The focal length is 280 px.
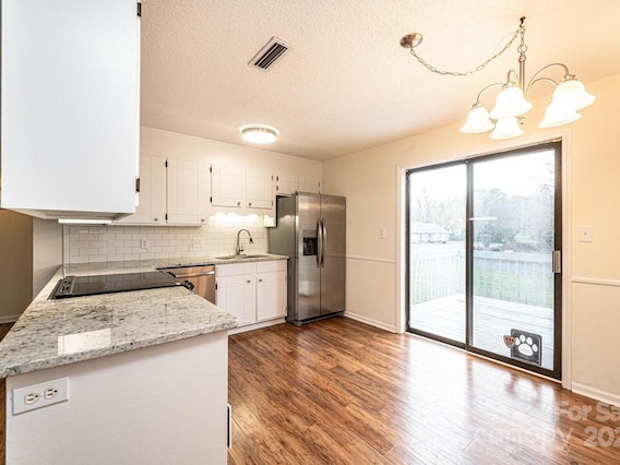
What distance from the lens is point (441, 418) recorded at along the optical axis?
75.9 inches

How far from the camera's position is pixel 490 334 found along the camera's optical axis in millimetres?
2844

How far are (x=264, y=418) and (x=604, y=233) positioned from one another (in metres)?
2.89

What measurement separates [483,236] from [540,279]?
63 centimetres

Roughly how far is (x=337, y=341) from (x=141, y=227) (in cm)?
268

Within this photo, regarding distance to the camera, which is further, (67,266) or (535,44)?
(67,266)

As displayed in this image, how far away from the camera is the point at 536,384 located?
7.66 ft

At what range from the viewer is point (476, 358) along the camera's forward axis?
9.32 feet

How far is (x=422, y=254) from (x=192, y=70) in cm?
310

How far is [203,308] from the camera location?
4.67 ft

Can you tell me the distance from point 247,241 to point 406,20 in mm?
3247

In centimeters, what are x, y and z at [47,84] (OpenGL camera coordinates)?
(-91, 51, -100)

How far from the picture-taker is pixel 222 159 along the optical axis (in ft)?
12.6

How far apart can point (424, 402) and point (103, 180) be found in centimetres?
245

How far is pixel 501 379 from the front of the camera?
2427 millimetres

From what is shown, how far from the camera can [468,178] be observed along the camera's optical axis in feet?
9.80

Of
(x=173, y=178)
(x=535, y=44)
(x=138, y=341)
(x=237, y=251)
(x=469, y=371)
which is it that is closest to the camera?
(x=138, y=341)

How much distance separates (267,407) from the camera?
82.0 inches

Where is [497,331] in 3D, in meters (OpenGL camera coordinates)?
(1.90, -1.00, -2.81)

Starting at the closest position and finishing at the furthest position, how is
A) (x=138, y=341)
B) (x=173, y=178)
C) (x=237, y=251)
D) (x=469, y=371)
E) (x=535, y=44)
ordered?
(x=138, y=341) < (x=535, y=44) < (x=469, y=371) < (x=173, y=178) < (x=237, y=251)

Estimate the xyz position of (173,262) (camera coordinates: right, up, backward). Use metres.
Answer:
(-1.51, -0.33, -3.15)

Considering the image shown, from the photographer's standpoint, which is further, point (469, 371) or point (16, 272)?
point (16, 272)

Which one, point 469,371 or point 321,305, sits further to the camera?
point 321,305
